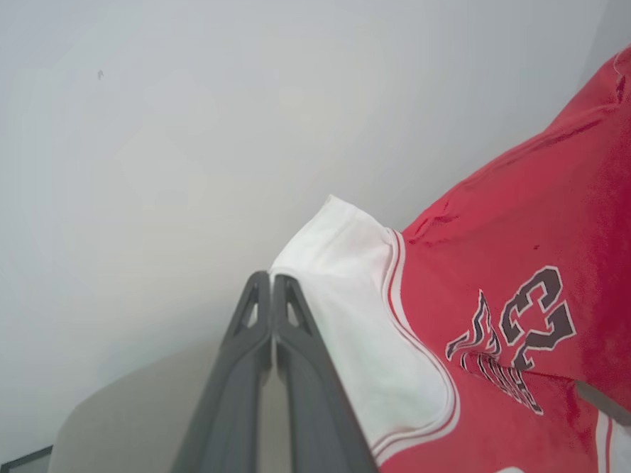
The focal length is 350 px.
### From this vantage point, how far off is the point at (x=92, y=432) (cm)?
~40.4 cm

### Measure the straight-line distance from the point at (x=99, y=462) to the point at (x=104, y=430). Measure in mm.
~37 mm

